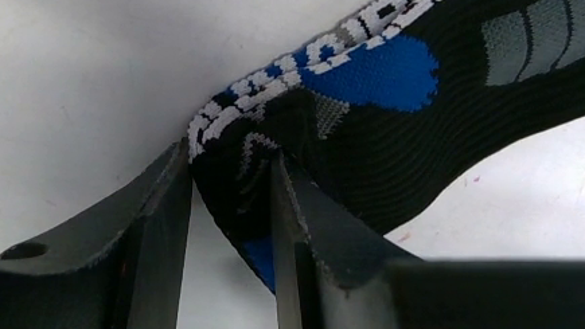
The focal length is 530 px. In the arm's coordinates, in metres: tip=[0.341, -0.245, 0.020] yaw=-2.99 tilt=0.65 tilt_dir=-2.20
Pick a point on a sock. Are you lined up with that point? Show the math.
Sock: at (517, 36)
Going straight down, the gripper lands at: (230, 155)
Error right in the picture ≈ 0.096 m
Error up in the picture ≈ 0.025 m
Picture right, in the arm's axes = (cos(yaw), sin(yaw)) = (cos(-2.99), sin(-2.99)) = (-0.989, -0.151)
Picture up, in the arm's axes = (-sin(yaw), cos(yaw)) = (0.151, -0.989)
Move = error right · picture right + error up · picture up = 0.096 · (-0.989, -0.151) + 0.025 · (0.151, -0.989) = (-0.091, -0.039) m
Target = tip + move = (0.341, -0.245) + (-0.091, -0.039) = (0.250, -0.284) m
Distance to move = √((-0.091)² + (-0.039)²) = 0.099 m
Lined up (within 0.02 m)? 0.099 ≥ 0.02, so no
